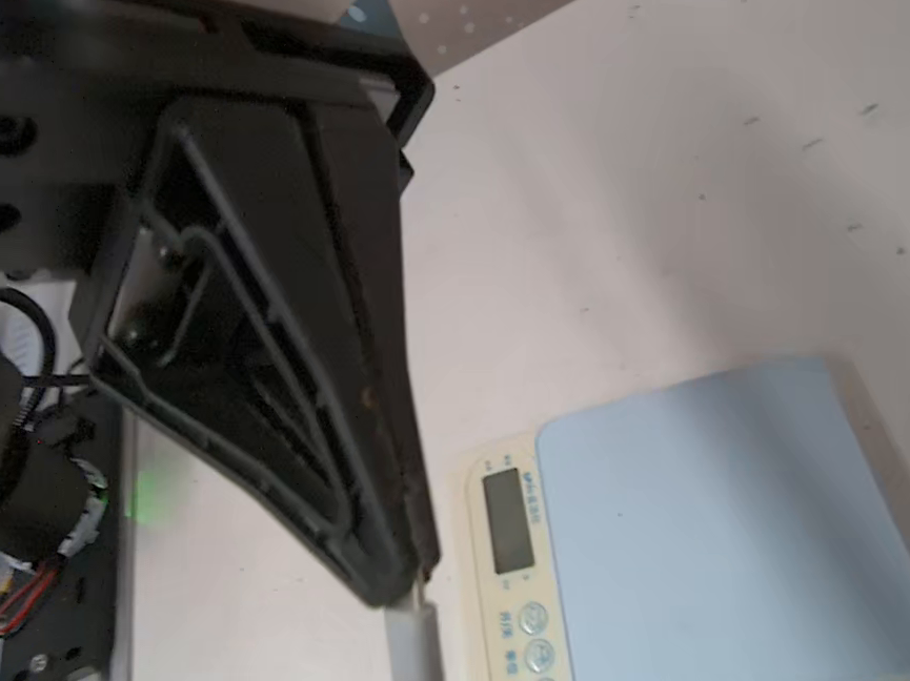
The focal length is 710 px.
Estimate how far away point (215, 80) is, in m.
0.115
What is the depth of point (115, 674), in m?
0.388
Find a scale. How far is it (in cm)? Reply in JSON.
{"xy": [694, 581], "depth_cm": 27.1}
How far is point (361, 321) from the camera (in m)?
0.122
